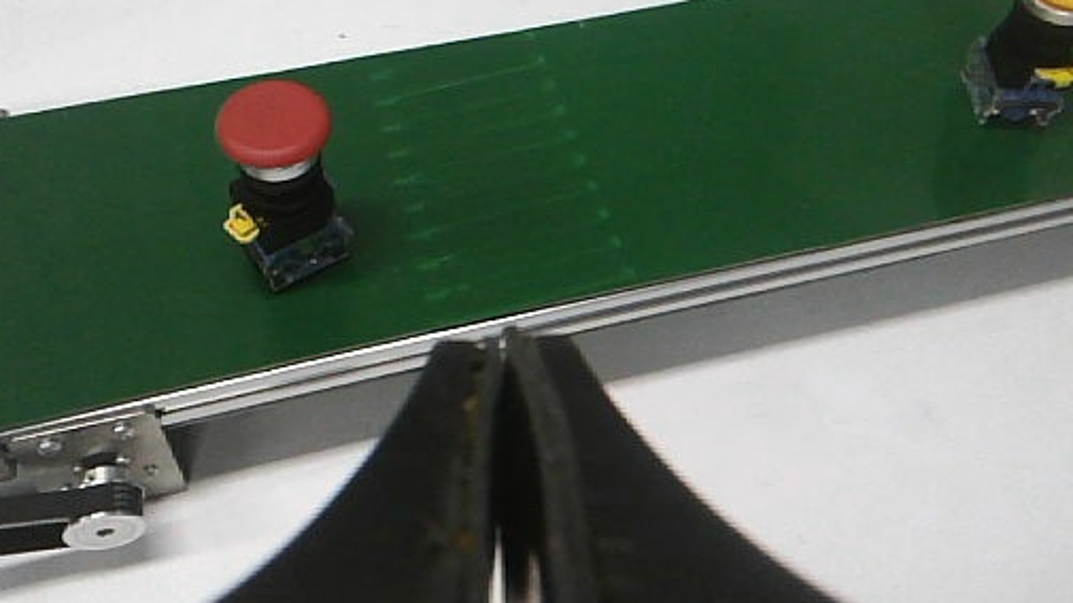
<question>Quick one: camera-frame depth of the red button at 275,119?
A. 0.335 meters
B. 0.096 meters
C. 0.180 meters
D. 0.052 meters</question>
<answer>A</answer>
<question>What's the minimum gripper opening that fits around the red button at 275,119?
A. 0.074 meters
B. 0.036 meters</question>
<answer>B</answer>
